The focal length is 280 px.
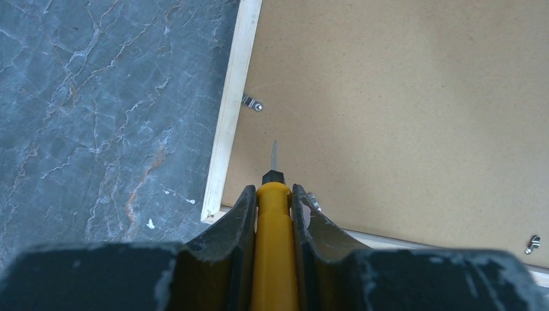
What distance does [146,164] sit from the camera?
0.253m

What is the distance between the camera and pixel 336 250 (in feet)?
0.228

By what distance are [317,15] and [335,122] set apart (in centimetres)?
8.9

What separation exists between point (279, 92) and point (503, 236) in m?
0.272

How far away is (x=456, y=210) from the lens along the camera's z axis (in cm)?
27.8

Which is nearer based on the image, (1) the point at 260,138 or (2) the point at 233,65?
(2) the point at 233,65

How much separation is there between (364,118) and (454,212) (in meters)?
0.138

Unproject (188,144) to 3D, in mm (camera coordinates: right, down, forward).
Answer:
(-81, -11, 250)

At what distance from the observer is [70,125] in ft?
0.787

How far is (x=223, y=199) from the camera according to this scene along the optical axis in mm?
264

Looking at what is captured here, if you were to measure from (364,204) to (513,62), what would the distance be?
17.8 cm

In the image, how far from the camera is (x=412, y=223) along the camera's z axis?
28.2 centimetres

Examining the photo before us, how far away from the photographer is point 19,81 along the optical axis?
0.749 feet

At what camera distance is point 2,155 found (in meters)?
0.244

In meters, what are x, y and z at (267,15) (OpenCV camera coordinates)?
(-0.009, -0.112, 0.222)

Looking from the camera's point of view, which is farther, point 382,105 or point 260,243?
point 382,105

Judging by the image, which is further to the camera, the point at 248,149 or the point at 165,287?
the point at 248,149

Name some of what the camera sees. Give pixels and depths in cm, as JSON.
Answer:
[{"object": "yellow-handled screwdriver", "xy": [273, 223], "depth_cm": 11.0}]
